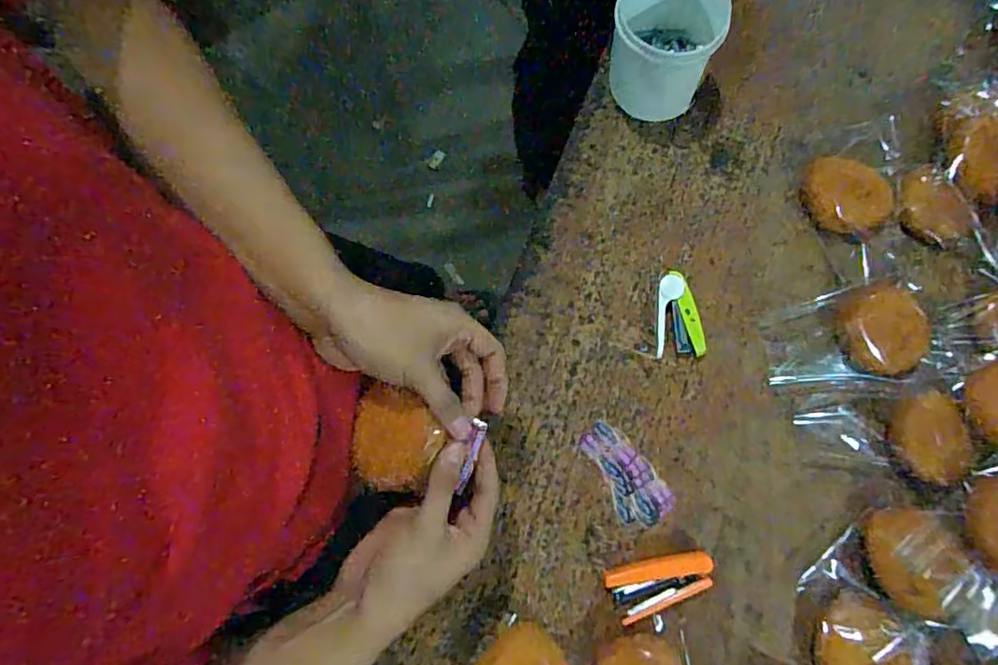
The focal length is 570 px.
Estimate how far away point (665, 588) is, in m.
0.517
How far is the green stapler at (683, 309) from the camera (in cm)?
58.3
